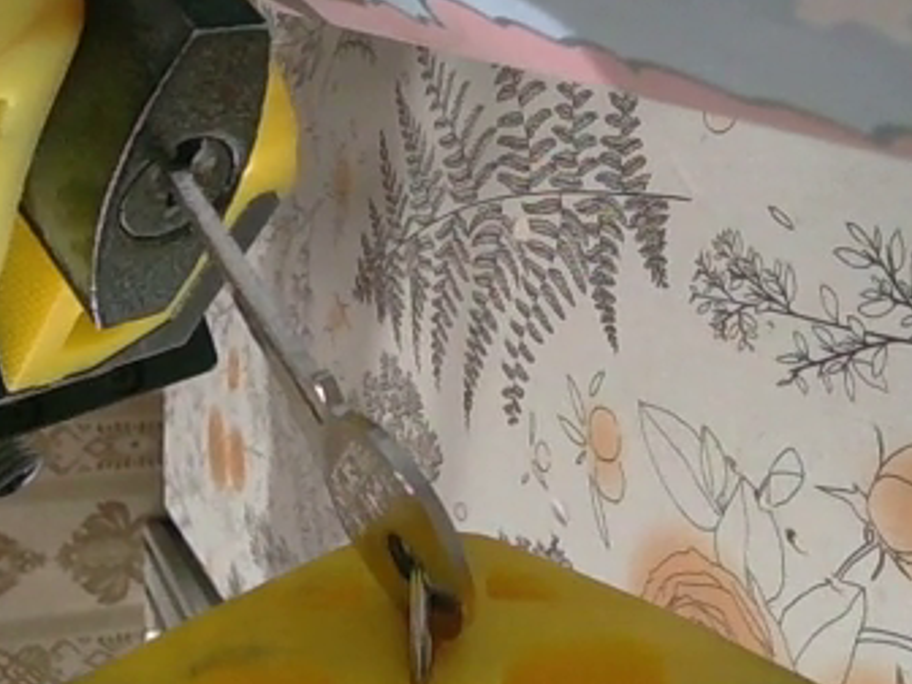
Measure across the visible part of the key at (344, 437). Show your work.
True span ≈ 4.1 cm
Edges: (178, 171), (461, 625)
Span in the image = √((461 − 178)² + (625 − 171)²) = 535 px
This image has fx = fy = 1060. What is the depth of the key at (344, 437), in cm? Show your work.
Distance = focal length × true span ÷ span in the image = 1060 × 4.1 ÷ 535 = 8.1 cm
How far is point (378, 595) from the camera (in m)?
0.080
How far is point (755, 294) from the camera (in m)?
0.159
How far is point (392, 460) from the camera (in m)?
0.073
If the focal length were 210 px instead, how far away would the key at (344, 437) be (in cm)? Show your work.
Distance = focal length × true span ÷ span in the image = 210 × 4.1 ÷ 535 = 1.6 cm
